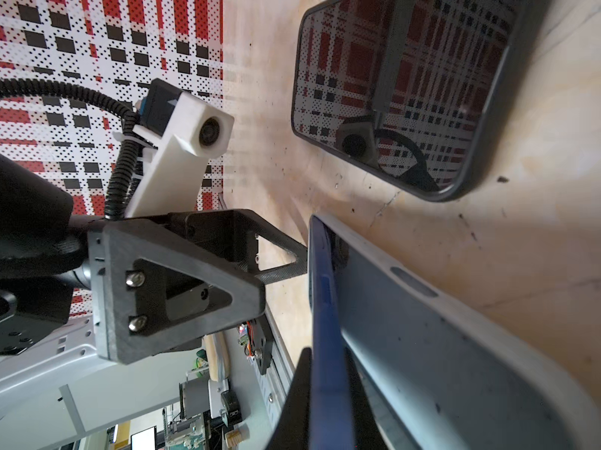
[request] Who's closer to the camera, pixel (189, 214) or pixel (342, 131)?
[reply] pixel (342, 131)
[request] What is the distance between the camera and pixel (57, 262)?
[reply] 18.3 centimetres
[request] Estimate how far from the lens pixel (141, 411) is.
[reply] 87.0 centimetres
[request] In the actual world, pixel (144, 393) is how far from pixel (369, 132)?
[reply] 103.9 centimetres
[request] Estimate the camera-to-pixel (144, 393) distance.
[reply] 84.1 centimetres
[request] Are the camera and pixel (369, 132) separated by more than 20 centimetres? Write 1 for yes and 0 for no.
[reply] 0
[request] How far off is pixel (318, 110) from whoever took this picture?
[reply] 15.4 centimetres
